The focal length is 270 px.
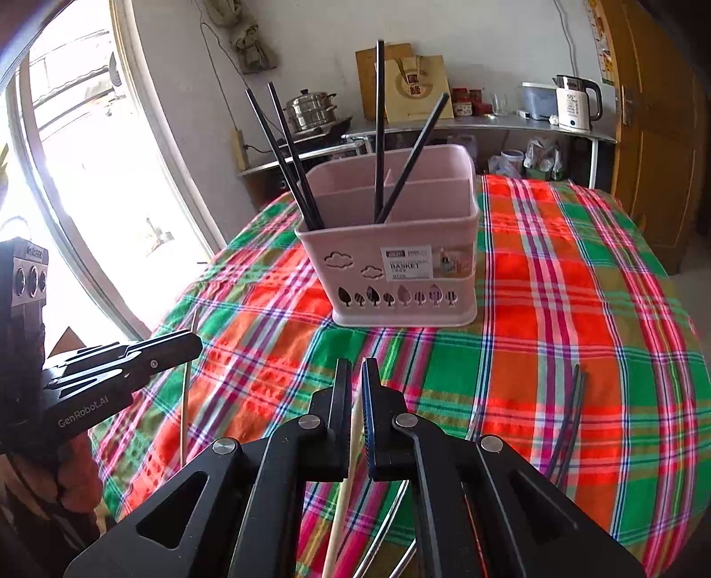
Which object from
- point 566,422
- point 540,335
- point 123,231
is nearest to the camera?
point 566,422

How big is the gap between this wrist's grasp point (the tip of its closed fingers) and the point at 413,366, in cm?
10.7

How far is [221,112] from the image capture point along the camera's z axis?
3.551ft

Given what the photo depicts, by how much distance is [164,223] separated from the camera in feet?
9.423

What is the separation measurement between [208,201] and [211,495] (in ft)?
4.732

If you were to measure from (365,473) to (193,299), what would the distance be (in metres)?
0.377

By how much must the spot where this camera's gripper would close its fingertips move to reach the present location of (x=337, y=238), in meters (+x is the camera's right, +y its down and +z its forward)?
(-0.013, -0.082, 0.078)

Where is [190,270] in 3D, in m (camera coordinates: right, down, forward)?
(-1.446, -0.245, 2.116)

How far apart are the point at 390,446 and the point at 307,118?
1.437 meters

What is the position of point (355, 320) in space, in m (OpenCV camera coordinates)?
(0.002, 0.023, 0.271)

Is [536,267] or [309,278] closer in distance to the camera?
[536,267]

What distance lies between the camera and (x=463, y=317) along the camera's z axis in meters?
0.237

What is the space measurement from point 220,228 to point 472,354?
1407 millimetres

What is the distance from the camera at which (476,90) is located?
98.8cm

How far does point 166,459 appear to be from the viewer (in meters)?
0.198

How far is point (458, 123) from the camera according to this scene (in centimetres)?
87.6

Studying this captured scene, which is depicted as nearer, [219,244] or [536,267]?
[536,267]

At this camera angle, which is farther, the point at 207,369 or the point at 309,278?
the point at 309,278

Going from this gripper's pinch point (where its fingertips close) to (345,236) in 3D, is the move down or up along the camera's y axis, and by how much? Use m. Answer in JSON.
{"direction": "up", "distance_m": 0.083}

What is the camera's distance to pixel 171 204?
1173 millimetres

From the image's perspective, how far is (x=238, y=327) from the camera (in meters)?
0.314

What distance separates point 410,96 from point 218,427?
4.346 feet

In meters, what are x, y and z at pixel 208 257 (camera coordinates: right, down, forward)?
(-0.846, -0.236, 1.428)

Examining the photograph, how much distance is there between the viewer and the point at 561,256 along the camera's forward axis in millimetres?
260

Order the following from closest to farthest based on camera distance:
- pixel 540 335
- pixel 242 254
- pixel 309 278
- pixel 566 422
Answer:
pixel 566 422
pixel 540 335
pixel 309 278
pixel 242 254

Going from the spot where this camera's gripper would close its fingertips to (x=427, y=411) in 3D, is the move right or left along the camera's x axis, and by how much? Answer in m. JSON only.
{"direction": "right", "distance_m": 0.055}

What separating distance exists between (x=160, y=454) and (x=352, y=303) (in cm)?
27.0
